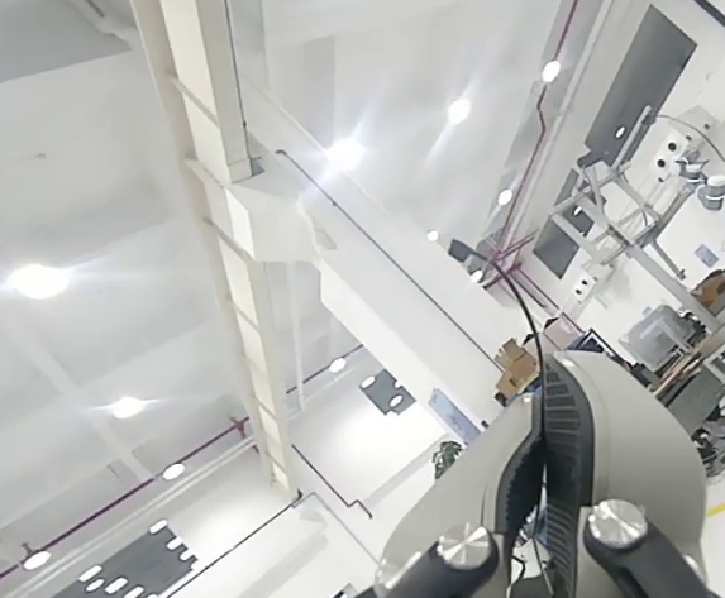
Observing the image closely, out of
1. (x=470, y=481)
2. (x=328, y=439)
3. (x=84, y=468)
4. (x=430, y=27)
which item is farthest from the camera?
(x=328, y=439)

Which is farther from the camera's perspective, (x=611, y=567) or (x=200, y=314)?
(x=200, y=314)

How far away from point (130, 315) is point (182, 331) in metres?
0.497

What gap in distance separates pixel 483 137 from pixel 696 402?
10.356 feet

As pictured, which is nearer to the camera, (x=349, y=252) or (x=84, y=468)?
(x=349, y=252)

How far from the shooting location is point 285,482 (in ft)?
21.532

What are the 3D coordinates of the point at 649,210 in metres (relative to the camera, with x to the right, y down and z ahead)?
(2.147, -0.691, 3.985)

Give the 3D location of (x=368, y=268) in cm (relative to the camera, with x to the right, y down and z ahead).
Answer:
(9.1, -17.8, 405.7)

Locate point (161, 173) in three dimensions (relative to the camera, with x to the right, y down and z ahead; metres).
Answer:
(-1.138, -0.719, 4.243)

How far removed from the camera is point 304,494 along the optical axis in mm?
6596

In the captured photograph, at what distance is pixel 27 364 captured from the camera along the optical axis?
466.0 centimetres

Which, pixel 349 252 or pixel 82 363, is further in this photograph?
pixel 82 363

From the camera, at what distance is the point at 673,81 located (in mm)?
5200

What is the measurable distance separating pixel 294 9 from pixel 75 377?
308.7 centimetres

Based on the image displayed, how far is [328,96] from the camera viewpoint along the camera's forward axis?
4.263 metres

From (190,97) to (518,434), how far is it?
3.666 metres

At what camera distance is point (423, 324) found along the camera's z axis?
3.847m

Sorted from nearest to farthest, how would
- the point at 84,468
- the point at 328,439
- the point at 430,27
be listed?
the point at 430,27 → the point at 84,468 → the point at 328,439

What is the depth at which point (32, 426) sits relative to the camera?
5063mm

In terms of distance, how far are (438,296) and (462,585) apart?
3.925m

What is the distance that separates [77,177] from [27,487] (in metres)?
2.909

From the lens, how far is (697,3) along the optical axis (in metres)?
4.927

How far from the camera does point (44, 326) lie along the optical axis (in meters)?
4.523
